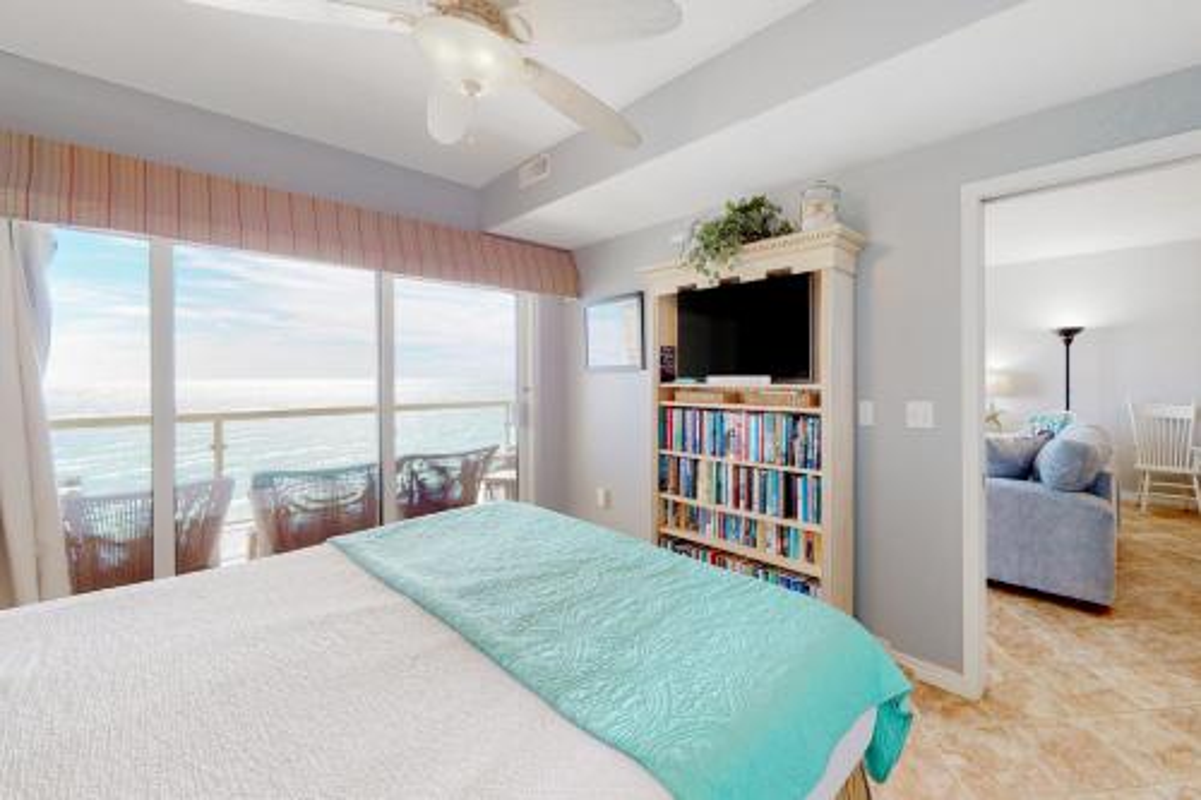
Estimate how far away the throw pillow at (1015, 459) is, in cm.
305.3
